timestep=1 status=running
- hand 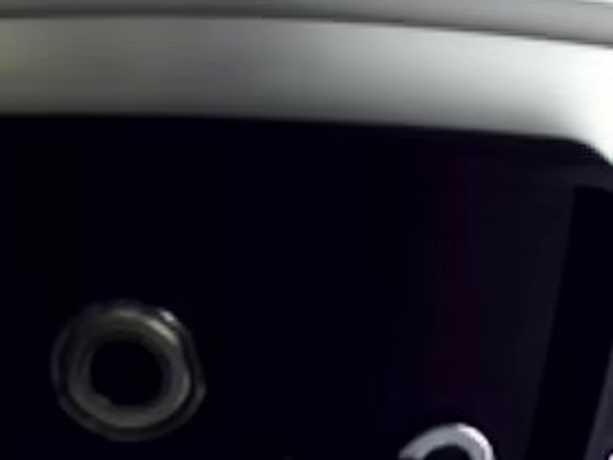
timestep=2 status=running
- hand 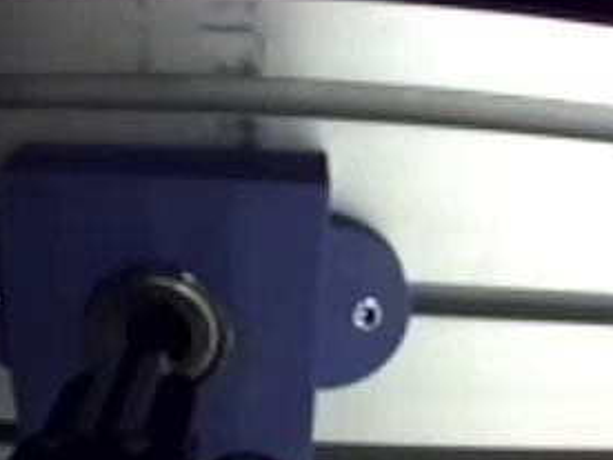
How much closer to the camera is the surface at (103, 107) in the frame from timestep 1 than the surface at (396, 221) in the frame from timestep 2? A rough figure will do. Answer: 38 millimetres
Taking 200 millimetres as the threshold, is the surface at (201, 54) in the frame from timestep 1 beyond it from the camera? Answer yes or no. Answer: No
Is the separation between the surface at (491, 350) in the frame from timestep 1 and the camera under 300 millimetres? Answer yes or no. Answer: Yes
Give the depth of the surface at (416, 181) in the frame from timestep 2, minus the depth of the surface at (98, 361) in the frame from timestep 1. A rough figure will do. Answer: 29 millimetres
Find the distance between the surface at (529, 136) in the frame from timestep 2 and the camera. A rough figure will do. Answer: 201 millimetres
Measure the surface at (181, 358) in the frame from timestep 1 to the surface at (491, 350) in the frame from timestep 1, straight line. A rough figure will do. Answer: 68 millimetres
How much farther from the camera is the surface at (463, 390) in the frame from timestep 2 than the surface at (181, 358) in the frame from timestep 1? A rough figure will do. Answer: 52 millimetres
